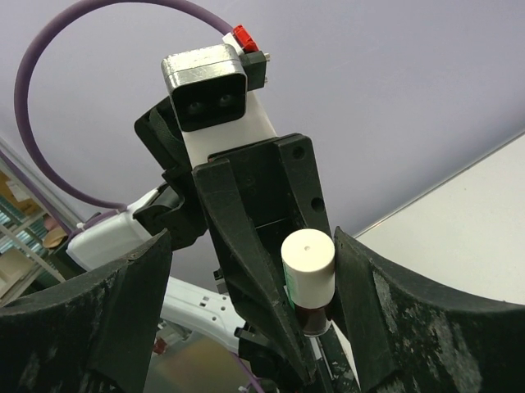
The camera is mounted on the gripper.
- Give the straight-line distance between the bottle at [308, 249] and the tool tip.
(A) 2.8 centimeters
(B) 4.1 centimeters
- A
